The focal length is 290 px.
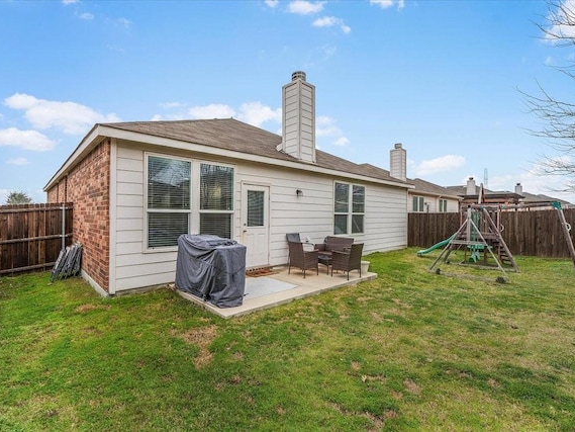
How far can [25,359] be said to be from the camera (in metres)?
2.97

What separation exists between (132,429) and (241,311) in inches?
88.1

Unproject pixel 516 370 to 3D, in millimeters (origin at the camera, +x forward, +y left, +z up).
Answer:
(2859, -2272, -1530)

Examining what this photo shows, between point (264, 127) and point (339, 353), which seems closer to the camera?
point (339, 353)

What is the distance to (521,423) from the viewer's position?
2.12 metres

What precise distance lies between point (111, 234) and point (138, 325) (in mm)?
1776

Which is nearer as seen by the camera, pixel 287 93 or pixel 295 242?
pixel 295 242

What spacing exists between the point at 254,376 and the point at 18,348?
275cm

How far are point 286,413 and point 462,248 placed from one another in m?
12.0

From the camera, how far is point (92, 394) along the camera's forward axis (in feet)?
7.84

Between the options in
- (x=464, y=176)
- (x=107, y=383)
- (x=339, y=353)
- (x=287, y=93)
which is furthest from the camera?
(x=464, y=176)

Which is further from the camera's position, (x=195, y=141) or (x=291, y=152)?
(x=291, y=152)

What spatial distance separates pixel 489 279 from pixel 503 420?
563 cm

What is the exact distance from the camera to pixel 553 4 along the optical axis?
12.1ft

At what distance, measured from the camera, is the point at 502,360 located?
3070 millimetres

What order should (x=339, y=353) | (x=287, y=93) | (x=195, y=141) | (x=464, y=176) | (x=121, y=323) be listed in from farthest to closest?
(x=464, y=176)
(x=287, y=93)
(x=195, y=141)
(x=121, y=323)
(x=339, y=353)

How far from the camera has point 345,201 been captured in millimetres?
9519

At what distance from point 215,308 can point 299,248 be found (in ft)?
8.62

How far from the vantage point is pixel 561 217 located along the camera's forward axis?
7.88m

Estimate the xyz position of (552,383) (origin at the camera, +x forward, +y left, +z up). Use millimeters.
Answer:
(2633, -2414, -1528)

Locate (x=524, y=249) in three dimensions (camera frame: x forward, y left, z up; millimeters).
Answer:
(11110, -9145, -1273)

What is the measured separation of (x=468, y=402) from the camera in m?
2.36

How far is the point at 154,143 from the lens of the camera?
16.3 ft
